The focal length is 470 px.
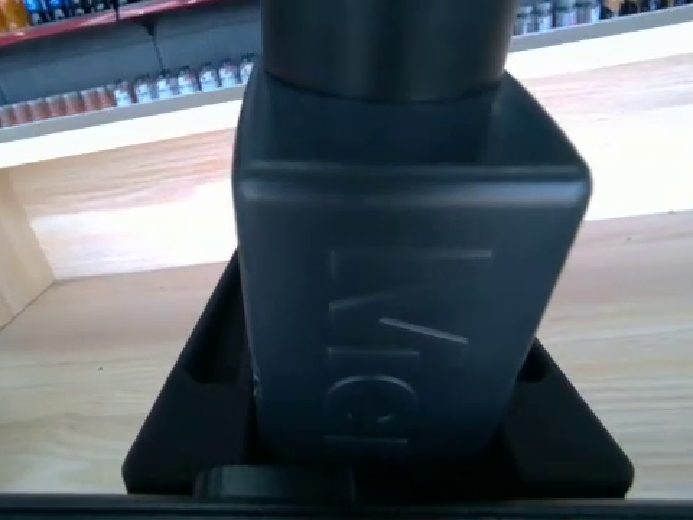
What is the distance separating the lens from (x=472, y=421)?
0.233ft

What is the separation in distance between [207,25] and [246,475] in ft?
6.83

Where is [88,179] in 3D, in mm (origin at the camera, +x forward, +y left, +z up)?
(470, 266, 83)

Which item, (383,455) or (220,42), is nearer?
(383,455)

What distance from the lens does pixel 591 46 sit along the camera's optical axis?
321 mm

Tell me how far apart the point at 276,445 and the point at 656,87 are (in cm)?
47.4

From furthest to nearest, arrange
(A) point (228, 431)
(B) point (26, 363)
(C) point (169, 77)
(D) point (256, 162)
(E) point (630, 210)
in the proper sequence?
(C) point (169, 77) > (E) point (630, 210) > (B) point (26, 363) > (A) point (228, 431) > (D) point (256, 162)

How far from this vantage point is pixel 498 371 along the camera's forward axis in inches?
2.57

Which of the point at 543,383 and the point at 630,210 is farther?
the point at 630,210

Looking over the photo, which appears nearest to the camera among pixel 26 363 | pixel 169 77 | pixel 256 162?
pixel 256 162

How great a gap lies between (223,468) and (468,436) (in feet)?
0.12

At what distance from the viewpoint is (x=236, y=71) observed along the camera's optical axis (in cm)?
175.0

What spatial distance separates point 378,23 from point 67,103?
7.168ft

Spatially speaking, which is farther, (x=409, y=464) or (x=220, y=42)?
(x=220, y=42)

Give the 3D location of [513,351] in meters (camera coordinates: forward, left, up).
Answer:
(0.063, -0.022, -0.012)

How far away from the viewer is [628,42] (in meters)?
0.32

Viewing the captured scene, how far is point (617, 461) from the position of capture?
0.232ft

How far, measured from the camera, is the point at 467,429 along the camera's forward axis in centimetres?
7.2

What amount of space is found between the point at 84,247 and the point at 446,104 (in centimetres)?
54.4

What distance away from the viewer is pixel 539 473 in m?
0.07

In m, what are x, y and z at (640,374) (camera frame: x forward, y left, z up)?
(0.291, -0.174, -0.068)

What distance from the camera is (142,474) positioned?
64 millimetres

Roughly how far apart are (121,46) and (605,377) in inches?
83.26
